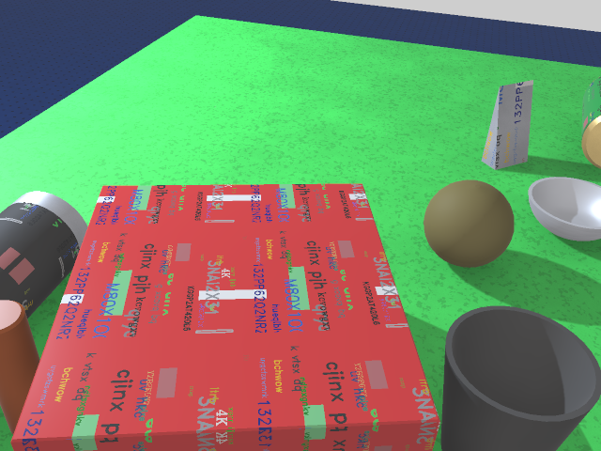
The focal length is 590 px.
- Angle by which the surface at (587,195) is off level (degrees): 61°
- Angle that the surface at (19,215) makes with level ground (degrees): 3°
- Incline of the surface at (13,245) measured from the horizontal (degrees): 29°
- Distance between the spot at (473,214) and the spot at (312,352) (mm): 206 mm
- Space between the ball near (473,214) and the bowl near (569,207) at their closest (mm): 43 mm
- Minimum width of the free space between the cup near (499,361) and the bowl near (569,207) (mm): 184 mm
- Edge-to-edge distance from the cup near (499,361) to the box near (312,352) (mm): 19 mm
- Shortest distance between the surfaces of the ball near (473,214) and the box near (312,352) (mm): 65 mm
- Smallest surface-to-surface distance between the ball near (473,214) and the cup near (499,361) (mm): 110 mm
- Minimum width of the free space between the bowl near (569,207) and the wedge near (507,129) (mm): 69 mm
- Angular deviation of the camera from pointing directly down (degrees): 55°
